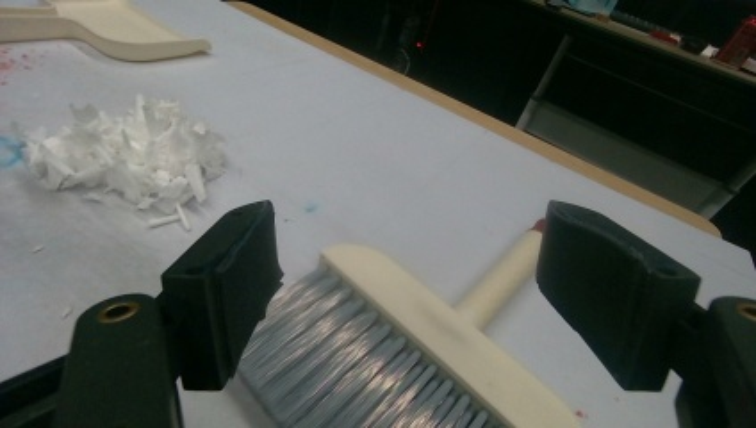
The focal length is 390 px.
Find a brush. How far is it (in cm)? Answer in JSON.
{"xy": [366, 357], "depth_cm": 19.6}
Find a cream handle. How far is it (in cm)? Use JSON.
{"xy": [478, 307], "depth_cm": 23.8}
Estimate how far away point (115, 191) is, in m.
0.240
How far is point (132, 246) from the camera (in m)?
0.213
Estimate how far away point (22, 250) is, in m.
0.195
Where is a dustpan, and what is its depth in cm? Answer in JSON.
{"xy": [104, 22], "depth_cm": 42.7}
